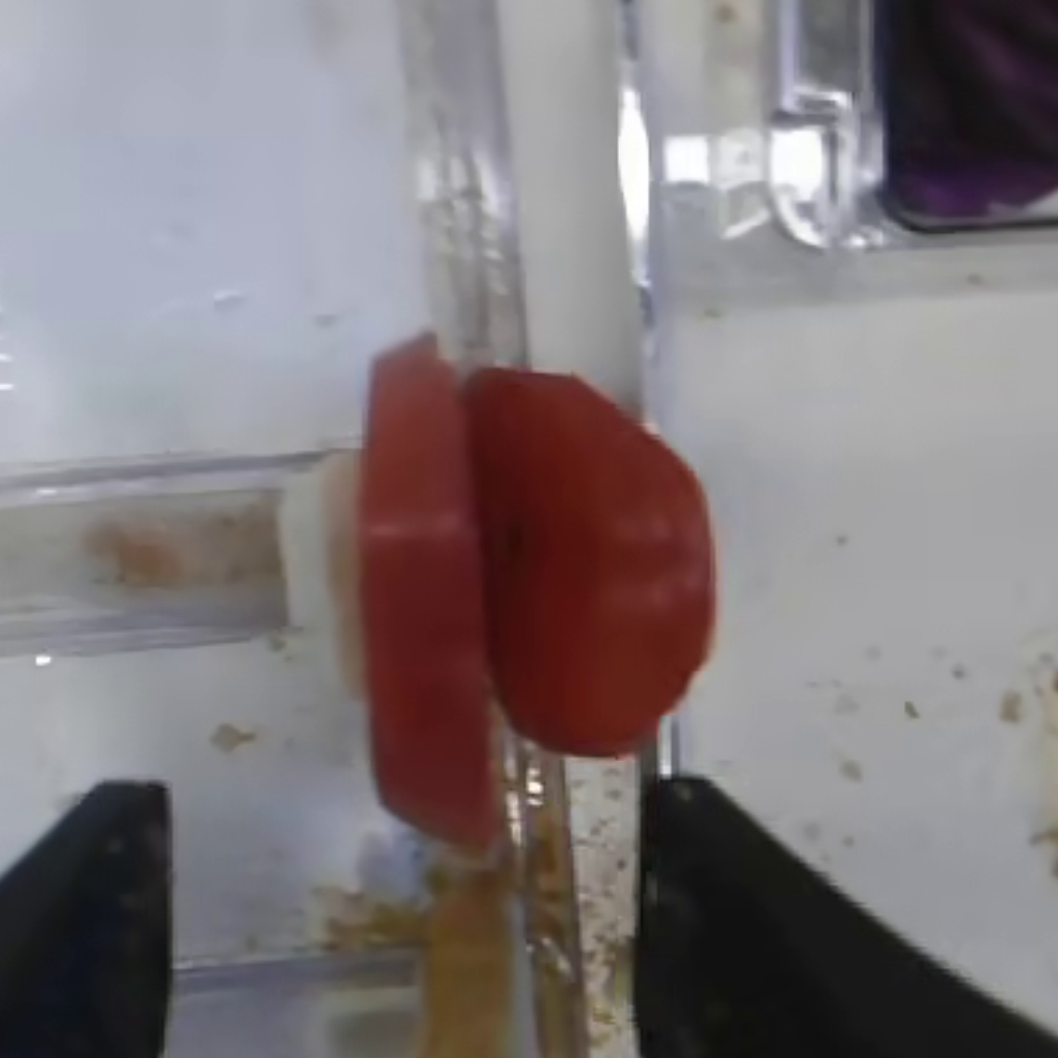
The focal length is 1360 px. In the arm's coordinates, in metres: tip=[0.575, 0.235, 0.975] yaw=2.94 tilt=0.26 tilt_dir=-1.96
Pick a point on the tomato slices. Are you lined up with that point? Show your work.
Tomato slices: pixel (533, 586)
Spot straight below the gripper: (372, 691)
Error right in the image ≈ 0.024 m
Error up in the image ≈ 0.014 m
Image right, in the arm's axes = (cos(yaw), sin(yaw)) = (cos(2.94), sin(2.94)) = (-0.980, 0.200)
Image up, in the arm's axes = (-sin(yaw), cos(yaw)) = (-0.200, -0.980)
Move = error right × image right + error up × image up = 0.024 × (-0.980, 0.200) + 0.014 × (-0.200, -0.980) = (-0.026, -0.009) m
Target = tip + move = (0.575, 0.235) + (-0.026, -0.009) = (0.549, 0.226) m
Distance to move = √((-0.026)² + (-0.009)²) = 0.028 m
Lined up (within 0.02 m)? 0.028 ≥ 0.02, so no
